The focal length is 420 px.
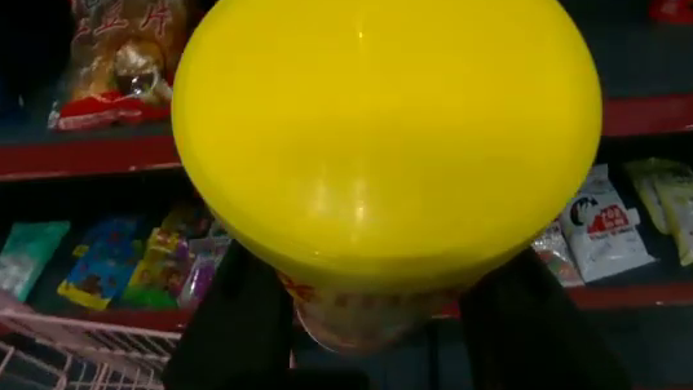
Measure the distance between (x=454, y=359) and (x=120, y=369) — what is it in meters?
0.760

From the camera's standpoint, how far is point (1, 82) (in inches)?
21.15

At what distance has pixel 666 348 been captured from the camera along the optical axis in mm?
1065

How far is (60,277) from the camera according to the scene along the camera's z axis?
854 mm

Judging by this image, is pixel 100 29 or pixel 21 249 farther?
pixel 21 249

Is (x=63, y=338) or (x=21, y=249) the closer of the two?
(x=63, y=338)

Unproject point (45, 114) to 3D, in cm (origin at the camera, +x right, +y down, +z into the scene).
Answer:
(-39.0, -10.5, 53.3)

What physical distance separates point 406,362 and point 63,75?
946 mm

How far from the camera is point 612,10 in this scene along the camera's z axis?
0.587 m

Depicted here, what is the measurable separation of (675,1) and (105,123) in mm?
738

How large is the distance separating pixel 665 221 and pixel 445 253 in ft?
3.166

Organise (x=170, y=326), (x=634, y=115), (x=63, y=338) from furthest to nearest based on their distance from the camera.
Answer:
(x=170, y=326) → (x=63, y=338) → (x=634, y=115)

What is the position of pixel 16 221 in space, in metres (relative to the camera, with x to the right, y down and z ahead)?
(-0.758, 0.061, 0.942)

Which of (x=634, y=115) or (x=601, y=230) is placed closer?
(x=634, y=115)

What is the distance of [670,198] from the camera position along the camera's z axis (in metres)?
0.833

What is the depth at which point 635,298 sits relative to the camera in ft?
2.479

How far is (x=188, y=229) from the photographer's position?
887 mm

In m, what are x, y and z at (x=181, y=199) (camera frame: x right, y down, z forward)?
(-0.380, 0.012, 0.961)

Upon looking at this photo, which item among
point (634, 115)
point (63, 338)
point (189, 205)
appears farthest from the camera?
point (189, 205)

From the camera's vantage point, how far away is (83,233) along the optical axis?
0.922 meters

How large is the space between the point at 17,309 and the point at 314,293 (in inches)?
25.60

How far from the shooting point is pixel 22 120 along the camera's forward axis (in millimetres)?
528

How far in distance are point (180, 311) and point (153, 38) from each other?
498mm
